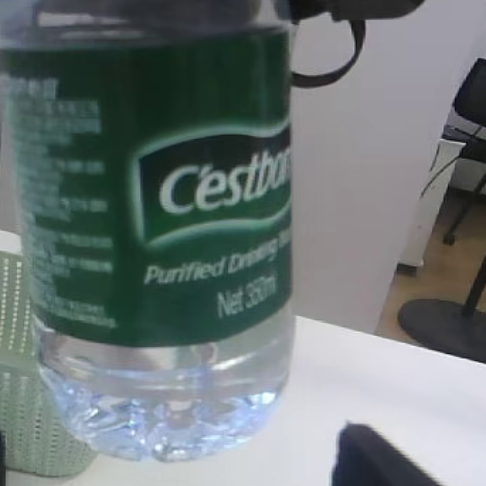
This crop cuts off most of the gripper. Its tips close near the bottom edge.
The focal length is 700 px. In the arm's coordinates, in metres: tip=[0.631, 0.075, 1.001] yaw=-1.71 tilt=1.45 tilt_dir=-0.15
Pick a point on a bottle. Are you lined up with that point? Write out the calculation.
Bottle: pixel (149, 216)
Spot straight below the gripper: below the picture
Offset right in the picture ≈ -0.009 m
Offset up in the picture ≈ 0.021 m
Picture right, in the arm's axes = (cos(yaw), sin(yaw)) = (cos(-1.71), sin(-1.71)) = (-0.139, -0.990)
Picture up, in the arm's axes = (-sin(yaw), cos(yaw)) = (0.990, -0.139)
Move = offset right × picture right + offset up × picture up = -0.009 × (-0.139, -0.990) + 0.021 × (0.990, -0.139) = (0.022, 0.006) m
New position = tip + move = (0.631, 0.075) + (0.022, 0.006) = (0.653, 0.081) m
Length of the move = √(0.022² + 0.006²) = 0.023 m
Lined up (within 0.02 m)? 0.023 ≥ 0.02, so no
